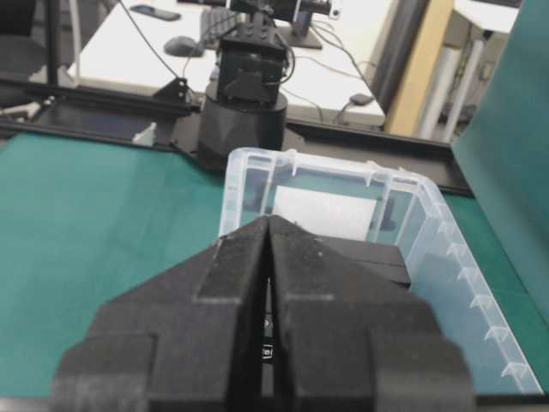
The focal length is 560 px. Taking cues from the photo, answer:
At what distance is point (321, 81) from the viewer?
121.9 centimetres

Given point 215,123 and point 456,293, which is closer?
point 456,293

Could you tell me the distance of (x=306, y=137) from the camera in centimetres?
89.8

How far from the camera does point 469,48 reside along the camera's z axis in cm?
208.6

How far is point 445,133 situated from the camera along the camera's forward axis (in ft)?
7.504

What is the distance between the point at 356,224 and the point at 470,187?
14.37 inches

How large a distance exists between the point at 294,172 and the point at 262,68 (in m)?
0.260

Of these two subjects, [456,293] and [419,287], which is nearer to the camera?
[456,293]

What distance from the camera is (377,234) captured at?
1.772ft

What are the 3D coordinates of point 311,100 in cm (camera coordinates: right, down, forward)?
(8.1, -22.2, 110.3)

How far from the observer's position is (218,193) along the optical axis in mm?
729

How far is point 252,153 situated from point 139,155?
32.7 centimetres

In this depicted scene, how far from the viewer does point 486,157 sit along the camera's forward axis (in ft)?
2.605

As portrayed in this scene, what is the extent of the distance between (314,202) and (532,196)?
0.989 ft

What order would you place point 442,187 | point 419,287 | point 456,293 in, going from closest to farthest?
point 456,293, point 419,287, point 442,187

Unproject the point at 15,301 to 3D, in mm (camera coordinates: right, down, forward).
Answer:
(-234, 81, 512)

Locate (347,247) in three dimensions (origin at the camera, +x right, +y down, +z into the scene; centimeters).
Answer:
(6.4, 2.9, 46.7)

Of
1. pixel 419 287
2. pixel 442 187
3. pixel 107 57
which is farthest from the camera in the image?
pixel 107 57

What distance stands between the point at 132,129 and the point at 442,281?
0.547 m

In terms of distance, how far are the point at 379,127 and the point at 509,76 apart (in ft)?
1.257

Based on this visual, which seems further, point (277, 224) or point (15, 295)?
point (15, 295)

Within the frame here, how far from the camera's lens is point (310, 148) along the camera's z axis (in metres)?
0.866

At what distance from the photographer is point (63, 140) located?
78.4 cm
